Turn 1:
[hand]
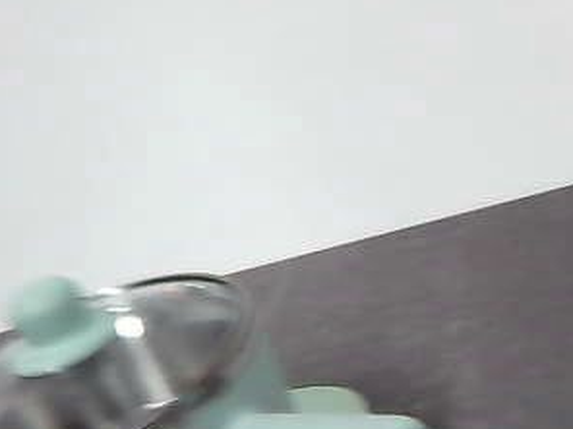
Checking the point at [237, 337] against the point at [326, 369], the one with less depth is the point at [237, 337].
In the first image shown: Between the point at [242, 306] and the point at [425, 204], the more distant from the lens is the point at [425, 204].
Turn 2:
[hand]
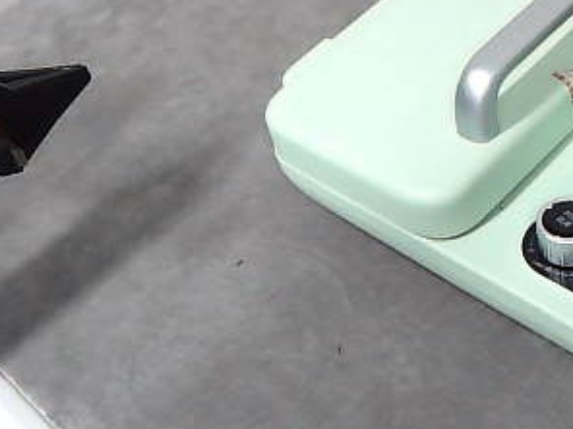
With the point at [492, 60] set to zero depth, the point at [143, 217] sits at 0.197 meters.
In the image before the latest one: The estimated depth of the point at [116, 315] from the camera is 0.399 meters.
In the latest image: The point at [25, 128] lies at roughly 0.551 meters from the camera.
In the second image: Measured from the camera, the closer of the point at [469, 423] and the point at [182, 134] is the point at [469, 423].
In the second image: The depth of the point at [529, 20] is 0.471 meters.
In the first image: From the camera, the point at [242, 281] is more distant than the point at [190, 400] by 0.473 meters.
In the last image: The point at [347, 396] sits 0.493 meters from the camera.
